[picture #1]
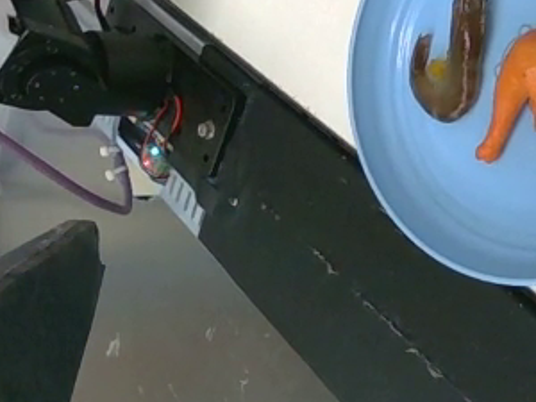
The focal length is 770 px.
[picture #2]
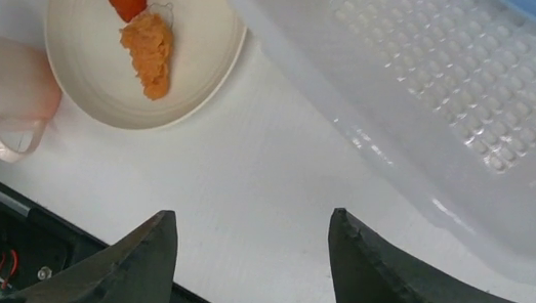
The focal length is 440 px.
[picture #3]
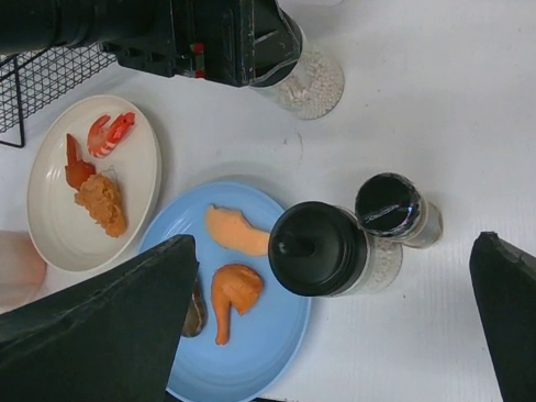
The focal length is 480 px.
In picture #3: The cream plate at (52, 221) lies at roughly 23.4 inches from the camera.
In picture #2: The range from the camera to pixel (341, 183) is 13.7 inches.
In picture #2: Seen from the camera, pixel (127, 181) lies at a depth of 16.0 inches.
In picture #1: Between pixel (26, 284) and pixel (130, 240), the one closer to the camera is pixel (26, 284).
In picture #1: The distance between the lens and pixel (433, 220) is 15.6 inches.
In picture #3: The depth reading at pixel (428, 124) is 15.3 inches.
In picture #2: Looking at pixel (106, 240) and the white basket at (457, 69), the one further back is pixel (106, 240).
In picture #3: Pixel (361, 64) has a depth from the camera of 16.9 inches.
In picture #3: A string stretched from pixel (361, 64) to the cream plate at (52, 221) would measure 15.8 inches.
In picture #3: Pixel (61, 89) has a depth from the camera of 25.2 inches.
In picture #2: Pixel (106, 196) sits 16.3 inches from the camera.
